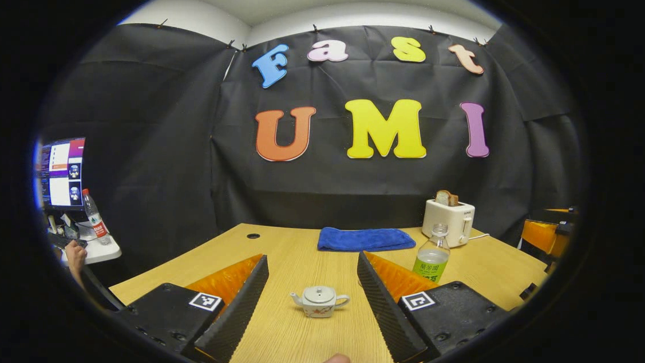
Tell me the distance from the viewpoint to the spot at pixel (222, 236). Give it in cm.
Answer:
The depth is 63.3 cm.
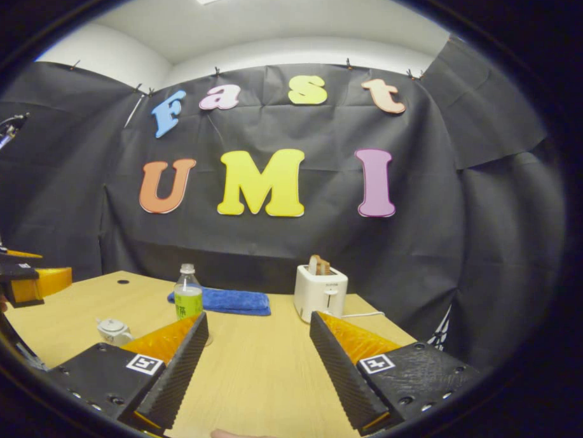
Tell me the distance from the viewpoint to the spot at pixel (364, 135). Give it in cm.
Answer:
The depth is 80.3 cm.
